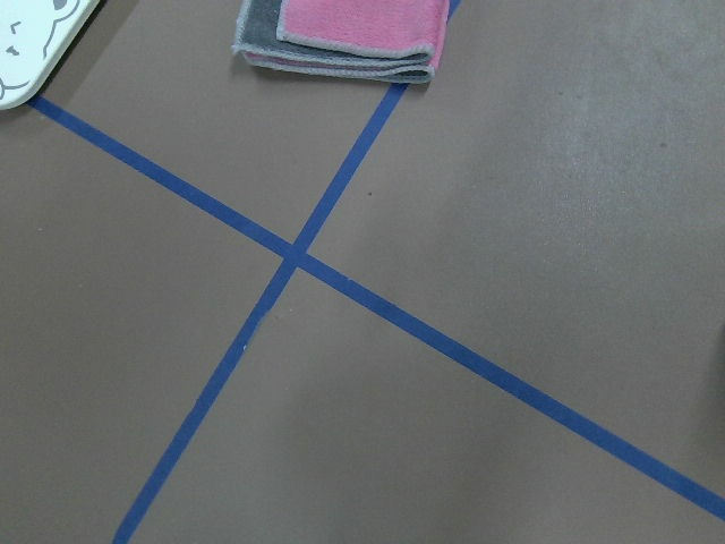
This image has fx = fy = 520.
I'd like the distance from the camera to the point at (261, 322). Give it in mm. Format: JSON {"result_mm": 322}
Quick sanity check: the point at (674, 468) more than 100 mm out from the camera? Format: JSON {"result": true}
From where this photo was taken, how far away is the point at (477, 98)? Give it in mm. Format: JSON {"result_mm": 322}
